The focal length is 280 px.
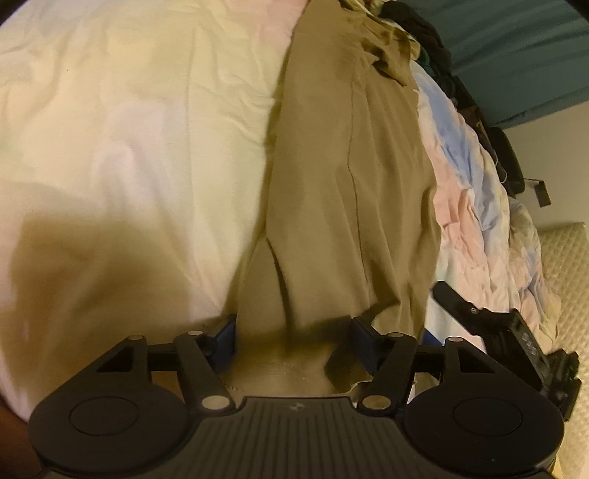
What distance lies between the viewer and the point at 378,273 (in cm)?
19.1

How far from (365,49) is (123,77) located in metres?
0.322

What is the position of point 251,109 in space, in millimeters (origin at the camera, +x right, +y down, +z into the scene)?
(-34, -110, 180)

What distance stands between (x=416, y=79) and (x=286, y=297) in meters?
0.567

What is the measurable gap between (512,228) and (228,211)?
1.124m

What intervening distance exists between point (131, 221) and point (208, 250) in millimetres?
47

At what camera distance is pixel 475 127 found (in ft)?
3.377

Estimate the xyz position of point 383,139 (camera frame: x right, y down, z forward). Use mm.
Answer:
(89, -123, 255)

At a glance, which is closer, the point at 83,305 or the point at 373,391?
the point at 373,391

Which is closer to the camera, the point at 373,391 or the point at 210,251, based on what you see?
the point at 373,391

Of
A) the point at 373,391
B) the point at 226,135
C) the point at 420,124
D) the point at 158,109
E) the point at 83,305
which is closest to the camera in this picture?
the point at 373,391

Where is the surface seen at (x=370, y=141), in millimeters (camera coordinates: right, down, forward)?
(69, -112, 239)

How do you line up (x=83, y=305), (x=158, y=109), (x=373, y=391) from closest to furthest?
(x=373, y=391), (x=83, y=305), (x=158, y=109)

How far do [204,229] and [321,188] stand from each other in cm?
7.9

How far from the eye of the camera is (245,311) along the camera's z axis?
0.140 m

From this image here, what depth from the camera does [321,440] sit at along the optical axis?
0.050 m

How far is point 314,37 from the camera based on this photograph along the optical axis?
0.243m

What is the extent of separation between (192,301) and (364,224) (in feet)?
0.408

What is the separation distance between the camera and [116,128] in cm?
11.8

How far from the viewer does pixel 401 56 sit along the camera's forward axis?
363 millimetres

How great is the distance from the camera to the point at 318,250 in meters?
0.166

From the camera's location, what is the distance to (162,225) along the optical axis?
0.133m

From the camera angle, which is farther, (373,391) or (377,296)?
(377,296)
